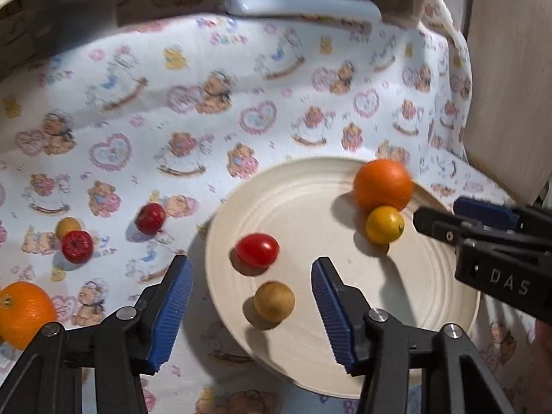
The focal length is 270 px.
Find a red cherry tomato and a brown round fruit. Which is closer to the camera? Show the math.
Red cherry tomato: pixel (258, 249), depth ≈ 17.0 cm
Brown round fruit: pixel (274, 301), depth ≈ 13.9 cm
Comparison: 13.9 < 17.0
Answer: brown round fruit
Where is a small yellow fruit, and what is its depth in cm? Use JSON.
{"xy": [384, 225], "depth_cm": 17.6}
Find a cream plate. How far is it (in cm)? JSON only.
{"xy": [419, 316], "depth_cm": 14.1}
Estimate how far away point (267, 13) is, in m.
0.175
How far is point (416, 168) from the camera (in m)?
0.298
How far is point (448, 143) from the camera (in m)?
0.338
